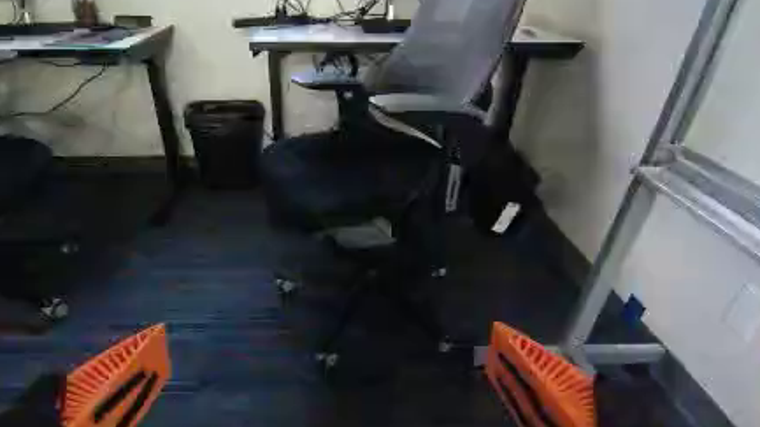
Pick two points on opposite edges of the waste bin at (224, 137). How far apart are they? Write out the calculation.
True size ≈ 44.1 cm
Opposite edges: (224, 101), (224, 188)
Size in pixels = 188 - 101 = 87 px
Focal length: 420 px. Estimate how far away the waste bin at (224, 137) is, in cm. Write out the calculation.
Depth = focal length * true size / size in pixels = 420 * 44.1 / 87 = 212.9 cm
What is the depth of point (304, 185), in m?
1.063
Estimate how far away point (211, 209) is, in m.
2.001
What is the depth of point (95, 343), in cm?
131.0
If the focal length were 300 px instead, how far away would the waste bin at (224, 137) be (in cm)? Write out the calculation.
Depth = focal length * true size / size in pixels = 300 * 44.1 / 87 = 152.1 cm
